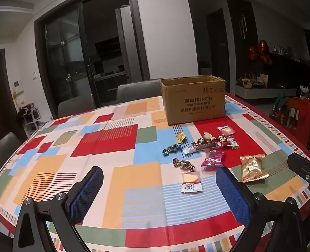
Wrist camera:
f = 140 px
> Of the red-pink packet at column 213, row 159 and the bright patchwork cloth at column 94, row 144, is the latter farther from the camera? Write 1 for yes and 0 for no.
1
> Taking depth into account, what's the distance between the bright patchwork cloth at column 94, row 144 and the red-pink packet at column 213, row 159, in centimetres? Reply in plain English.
The distance is about 40.8 cm.
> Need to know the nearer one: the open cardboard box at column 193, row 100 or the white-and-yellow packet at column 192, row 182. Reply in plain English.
Should be the white-and-yellow packet.
